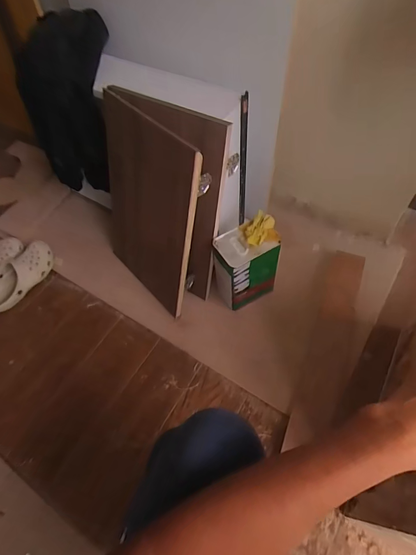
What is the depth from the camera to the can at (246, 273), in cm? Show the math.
Opposite edges: (238, 226), (238, 309)
Actual span parallel to the image plane ~ 23.2 cm
Apparent span = 309 - 226 = 83 px
Focal length ~ 330 px
Depth = focal length * actual span / apparent span = 330 * 23.2 / 83 = 92.2 cm
